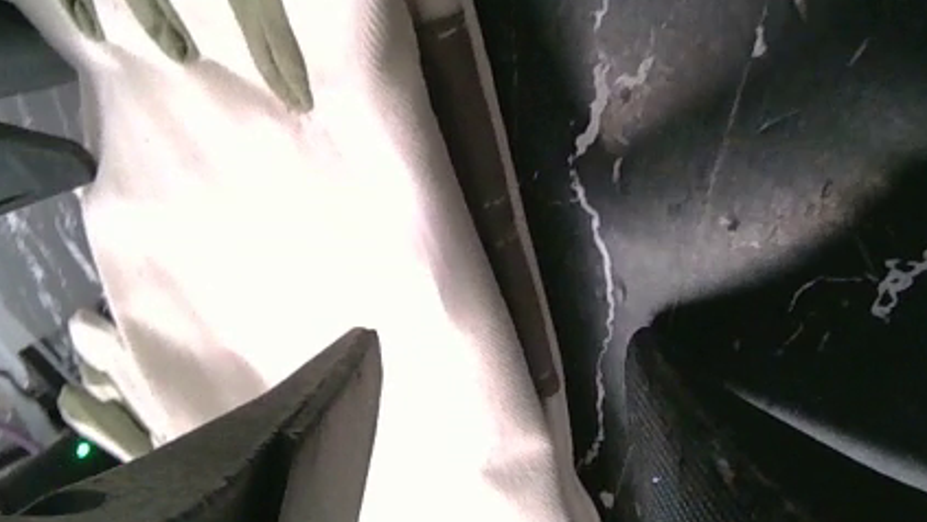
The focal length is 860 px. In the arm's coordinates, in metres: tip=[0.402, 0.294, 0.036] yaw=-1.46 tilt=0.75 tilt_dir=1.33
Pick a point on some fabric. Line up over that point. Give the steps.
Fabric: at (261, 227)
Where the gripper would land: (509, 339)
Offset right in the picture ≈ -0.060 m
Offset up in the picture ≈ 0.001 m
Picture right, in the arm's axes = (cos(yaw), sin(yaw)) = (cos(-1.46), sin(-1.46)) = (0.111, -0.994)
Picture up, in the arm's axes = (-sin(yaw), cos(yaw)) = (0.994, 0.111)
Move = offset right × picture right + offset up × picture up = -0.060 × (0.111, -0.994) + 0.001 × (0.994, 0.111) = (-0.006, 0.060) m
New position = tip + move = (0.402, 0.294) + (-0.006, 0.060) = (0.396, 0.354) m
Length of the move = √((-0.006)² + 0.060²) = 0.060 m
Lined up already (within 0.02 m)? 0.060 ≥ 0.02, so no
